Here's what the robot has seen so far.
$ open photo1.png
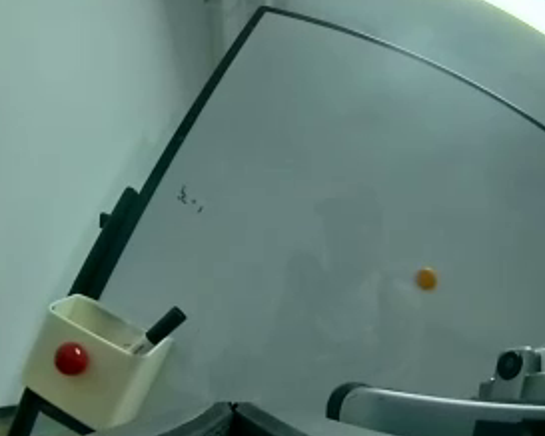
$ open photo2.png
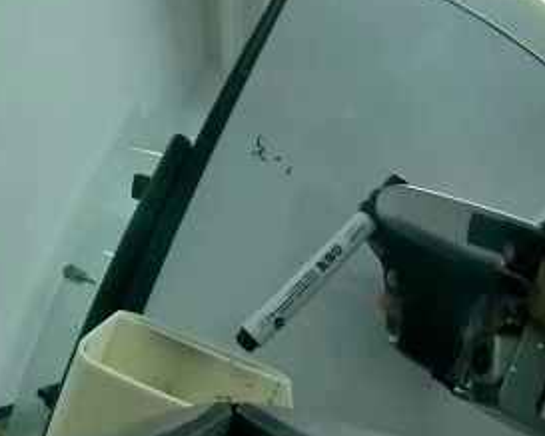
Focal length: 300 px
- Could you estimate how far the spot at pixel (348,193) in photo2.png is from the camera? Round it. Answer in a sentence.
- The range from the camera to the spot at pixel (348,193) in photo2.png is 13 inches.
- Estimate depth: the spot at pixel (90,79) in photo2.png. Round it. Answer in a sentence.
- The spot at pixel (90,79) in photo2.png lies at roughly 59 inches from the camera.
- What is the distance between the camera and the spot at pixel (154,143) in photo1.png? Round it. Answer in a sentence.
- Along the camera's viewing axis, the spot at pixel (154,143) in photo1.png is 96 inches out.
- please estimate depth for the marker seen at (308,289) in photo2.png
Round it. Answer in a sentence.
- The marker seen at (308,289) in photo2.png appears at a camera distance of 7 inches.
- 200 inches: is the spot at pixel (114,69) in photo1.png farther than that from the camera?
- nope
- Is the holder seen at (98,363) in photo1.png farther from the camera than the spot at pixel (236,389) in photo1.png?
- nope
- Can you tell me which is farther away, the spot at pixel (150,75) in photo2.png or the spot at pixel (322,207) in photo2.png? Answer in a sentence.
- Between the spot at pixel (150,75) in photo2.png and the spot at pixel (322,207) in photo2.png, the greater distance from the camera belongs to the spot at pixel (150,75) in photo2.png.
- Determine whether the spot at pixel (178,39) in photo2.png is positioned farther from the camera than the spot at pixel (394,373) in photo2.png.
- yep
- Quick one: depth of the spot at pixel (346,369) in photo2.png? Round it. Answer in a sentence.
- The spot at pixel (346,369) in photo2.png appears at a camera distance of 10 inches.
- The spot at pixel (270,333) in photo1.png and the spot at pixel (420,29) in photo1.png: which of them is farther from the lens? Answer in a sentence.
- Of the spot at pixel (270,333) in photo1.png and the spot at pixel (420,29) in photo1.png, the camera is farther from the spot at pixel (420,29) in photo1.png.
